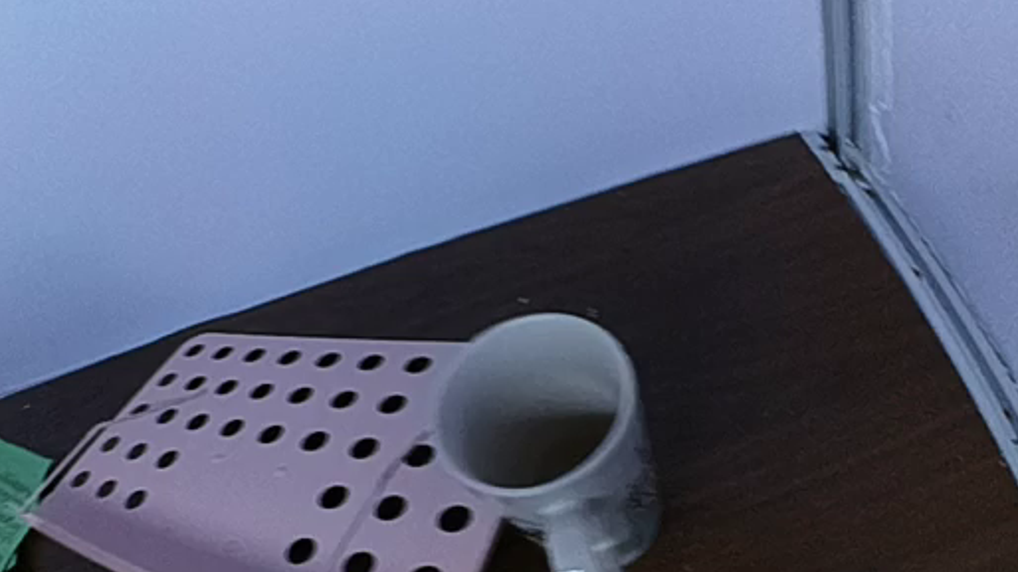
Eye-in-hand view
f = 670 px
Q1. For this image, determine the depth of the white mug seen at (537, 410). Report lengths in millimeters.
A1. 340 millimeters.

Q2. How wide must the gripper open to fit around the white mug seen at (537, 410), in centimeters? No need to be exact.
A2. 7 centimeters.

